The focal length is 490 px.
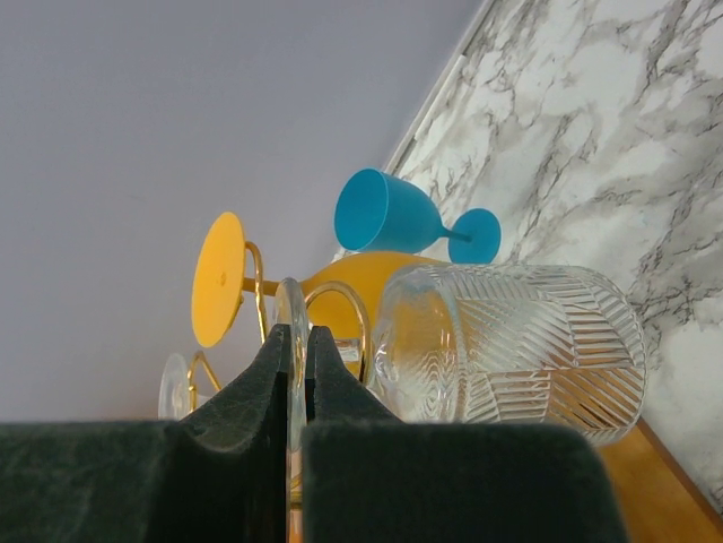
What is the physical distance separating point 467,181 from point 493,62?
146mm

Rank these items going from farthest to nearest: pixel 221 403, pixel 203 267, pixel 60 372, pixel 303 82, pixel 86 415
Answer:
pixel 86 415 → pixel 60 372 → pixel 303 82 → pixel 203 267 → pixel 221 403

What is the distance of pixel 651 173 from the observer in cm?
43.3

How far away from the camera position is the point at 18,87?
47.4 centimetres

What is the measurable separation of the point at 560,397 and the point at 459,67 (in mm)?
570

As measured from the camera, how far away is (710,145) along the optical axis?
1.320ft

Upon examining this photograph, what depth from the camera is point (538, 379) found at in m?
0.16

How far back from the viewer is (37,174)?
53.2cm

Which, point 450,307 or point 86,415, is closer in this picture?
point 450,307

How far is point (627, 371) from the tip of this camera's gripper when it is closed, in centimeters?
11.1

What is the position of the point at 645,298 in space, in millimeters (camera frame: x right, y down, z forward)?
(233, 22, 420)

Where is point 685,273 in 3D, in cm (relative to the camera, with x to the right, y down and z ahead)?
(25.2, 0.1, 40.0)

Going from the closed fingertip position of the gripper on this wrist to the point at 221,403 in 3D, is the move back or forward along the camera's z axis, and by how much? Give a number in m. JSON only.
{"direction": "back", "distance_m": 0.062}

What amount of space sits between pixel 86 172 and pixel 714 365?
0.64 m

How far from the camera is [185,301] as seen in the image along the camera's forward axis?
0.74 m

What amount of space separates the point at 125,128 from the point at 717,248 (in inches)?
22.91

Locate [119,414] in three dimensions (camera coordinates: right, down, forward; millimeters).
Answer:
(-436, 257, 845)

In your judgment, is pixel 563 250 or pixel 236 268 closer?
pixel 236 268

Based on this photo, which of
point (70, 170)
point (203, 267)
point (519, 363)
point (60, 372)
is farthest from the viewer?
point (60, 372)

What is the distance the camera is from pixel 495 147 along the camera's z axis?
0.57 m

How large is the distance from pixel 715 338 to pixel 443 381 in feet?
1.04

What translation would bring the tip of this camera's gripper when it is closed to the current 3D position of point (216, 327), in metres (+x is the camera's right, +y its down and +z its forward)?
(-0.061, 0.010, 0.110)

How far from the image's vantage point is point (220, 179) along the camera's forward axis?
64.2cm

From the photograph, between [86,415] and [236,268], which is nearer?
[236,268]

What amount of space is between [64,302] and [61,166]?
0.21 metres

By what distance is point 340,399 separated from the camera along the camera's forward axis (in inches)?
3.49

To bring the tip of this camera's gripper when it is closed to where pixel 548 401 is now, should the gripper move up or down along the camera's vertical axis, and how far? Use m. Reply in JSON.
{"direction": "down", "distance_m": 0.023}
